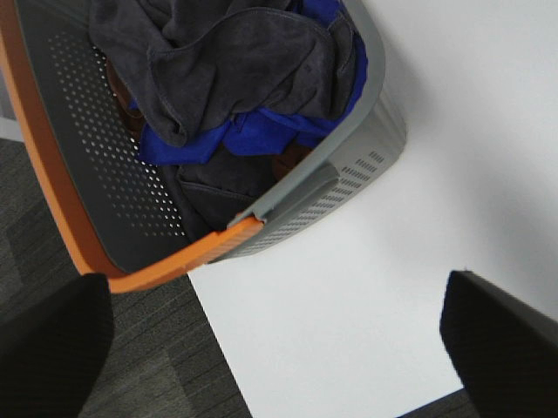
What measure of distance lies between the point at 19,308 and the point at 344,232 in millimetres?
1672

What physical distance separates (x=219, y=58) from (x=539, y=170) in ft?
0.975

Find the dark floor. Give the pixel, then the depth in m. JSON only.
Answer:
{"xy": [184, 375], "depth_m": 1.358}

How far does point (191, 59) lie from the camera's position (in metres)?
0.373

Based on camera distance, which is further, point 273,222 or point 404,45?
point 404,45

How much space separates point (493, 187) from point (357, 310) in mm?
167

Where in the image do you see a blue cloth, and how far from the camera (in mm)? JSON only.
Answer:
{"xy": [254, 134], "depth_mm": 415}

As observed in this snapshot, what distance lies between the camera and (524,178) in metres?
0.370

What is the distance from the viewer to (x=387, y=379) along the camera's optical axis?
401mm

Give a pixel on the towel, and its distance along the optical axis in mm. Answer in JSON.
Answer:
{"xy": [227, 61], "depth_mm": 409}

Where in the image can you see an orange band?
(44, 166)

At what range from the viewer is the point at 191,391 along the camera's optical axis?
1.344m

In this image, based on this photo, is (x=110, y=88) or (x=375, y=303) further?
(x=110, y=88)

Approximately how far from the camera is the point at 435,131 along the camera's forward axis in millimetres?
404

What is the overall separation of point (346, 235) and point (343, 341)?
0.103m

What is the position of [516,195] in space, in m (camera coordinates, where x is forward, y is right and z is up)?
(0.371, 0.204, -0.005)

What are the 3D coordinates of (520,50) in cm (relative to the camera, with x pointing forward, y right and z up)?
(38.1, 21.3, 12.3)

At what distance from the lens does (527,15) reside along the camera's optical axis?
0.381 m

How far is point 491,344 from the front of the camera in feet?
0.323

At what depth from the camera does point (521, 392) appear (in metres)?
0.088

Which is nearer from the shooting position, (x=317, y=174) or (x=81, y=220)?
(x=317, y=174)
